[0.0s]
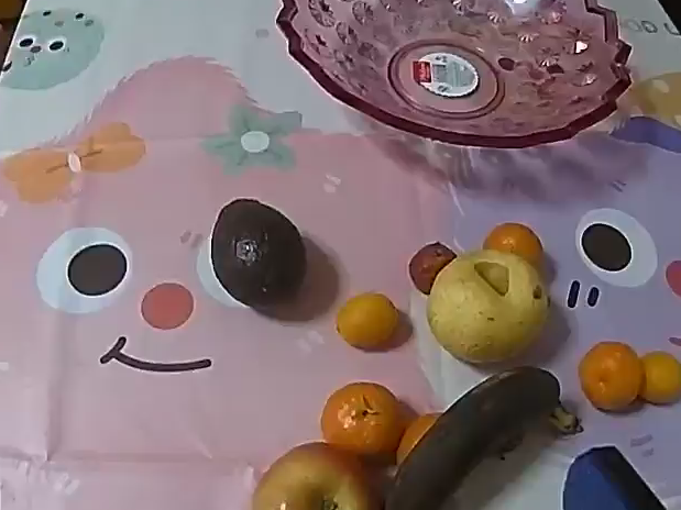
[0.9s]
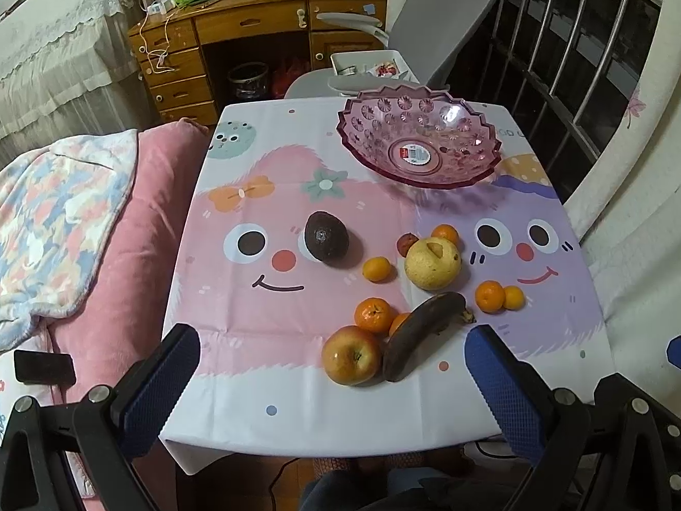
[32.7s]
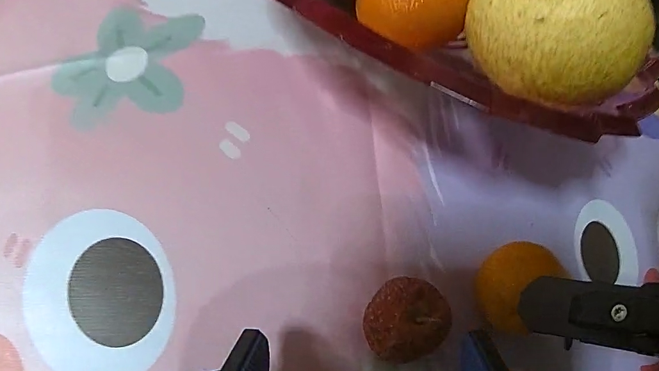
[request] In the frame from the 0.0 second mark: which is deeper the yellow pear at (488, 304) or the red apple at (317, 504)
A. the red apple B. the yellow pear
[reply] B
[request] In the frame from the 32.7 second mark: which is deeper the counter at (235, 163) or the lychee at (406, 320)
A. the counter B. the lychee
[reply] A
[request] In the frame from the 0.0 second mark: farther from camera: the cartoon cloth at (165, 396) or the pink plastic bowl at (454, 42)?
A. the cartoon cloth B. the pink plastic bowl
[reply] B
